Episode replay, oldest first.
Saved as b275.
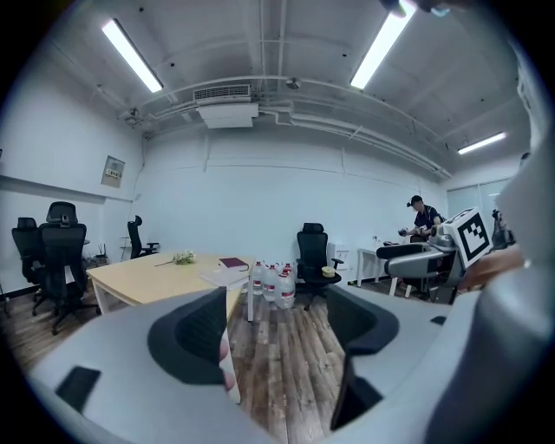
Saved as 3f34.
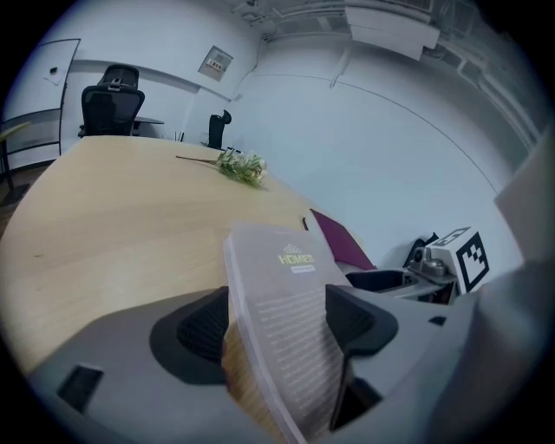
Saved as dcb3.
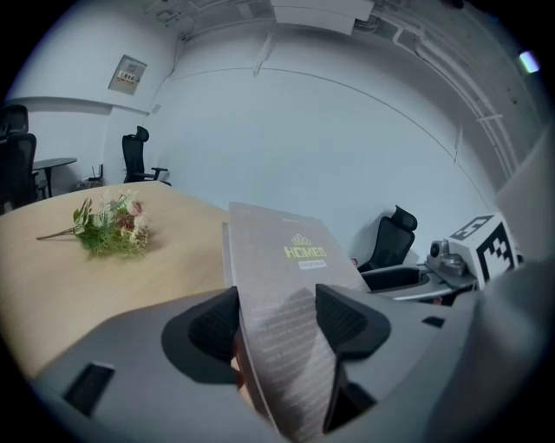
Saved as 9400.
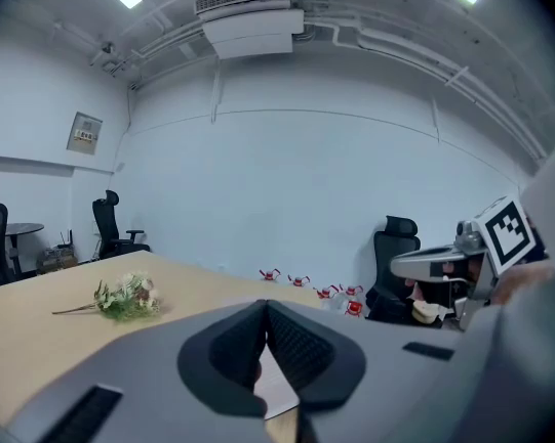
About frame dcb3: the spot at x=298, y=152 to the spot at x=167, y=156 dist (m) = 1.8
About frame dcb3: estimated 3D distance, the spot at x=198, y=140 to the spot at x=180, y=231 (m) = 1.6
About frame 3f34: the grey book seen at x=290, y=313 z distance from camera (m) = 0.1
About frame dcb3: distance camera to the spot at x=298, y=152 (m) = 1.1
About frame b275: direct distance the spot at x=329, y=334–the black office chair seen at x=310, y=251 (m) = 1.1
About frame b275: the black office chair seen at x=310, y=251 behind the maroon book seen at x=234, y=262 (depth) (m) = 1.0
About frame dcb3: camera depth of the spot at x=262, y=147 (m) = 1.2
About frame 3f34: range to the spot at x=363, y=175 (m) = 1.2
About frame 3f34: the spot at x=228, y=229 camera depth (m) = 0.2
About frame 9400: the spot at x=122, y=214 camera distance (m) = 1.7
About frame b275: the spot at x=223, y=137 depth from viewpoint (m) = 2.2
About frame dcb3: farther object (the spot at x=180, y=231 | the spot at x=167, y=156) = spot at x=167, y=156
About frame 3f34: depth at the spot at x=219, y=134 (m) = 1.6
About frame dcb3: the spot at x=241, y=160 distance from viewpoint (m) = 1.3
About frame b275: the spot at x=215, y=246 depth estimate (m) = 2.1
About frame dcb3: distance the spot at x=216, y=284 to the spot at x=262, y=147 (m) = 1.3
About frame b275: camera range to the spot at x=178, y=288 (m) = 0.5
